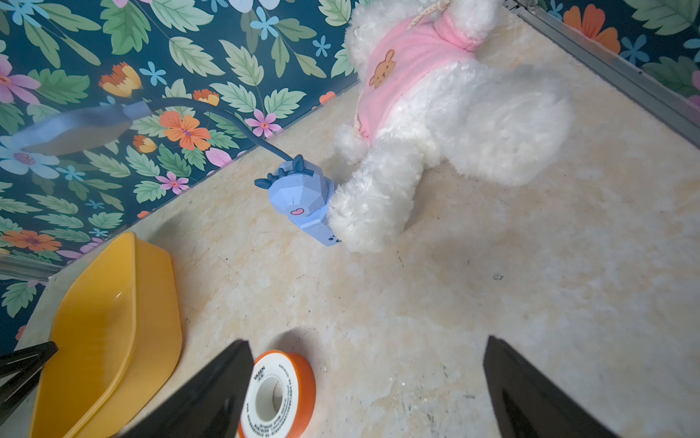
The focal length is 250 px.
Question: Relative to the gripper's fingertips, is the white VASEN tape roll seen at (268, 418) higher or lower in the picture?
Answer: lower

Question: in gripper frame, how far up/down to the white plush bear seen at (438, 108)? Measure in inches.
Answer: up: 2.8

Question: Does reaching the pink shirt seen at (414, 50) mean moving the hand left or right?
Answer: right

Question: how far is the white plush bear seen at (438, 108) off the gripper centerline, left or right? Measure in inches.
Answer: right: 2.4

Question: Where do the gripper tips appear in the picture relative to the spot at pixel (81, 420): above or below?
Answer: above

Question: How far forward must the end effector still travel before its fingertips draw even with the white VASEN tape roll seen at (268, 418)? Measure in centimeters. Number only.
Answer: 5.8

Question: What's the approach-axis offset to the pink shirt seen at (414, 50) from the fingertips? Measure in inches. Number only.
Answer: 8.1

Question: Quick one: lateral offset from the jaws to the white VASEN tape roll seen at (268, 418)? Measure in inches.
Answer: left: 3.2

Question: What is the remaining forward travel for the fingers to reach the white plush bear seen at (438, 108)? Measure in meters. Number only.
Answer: 0.140

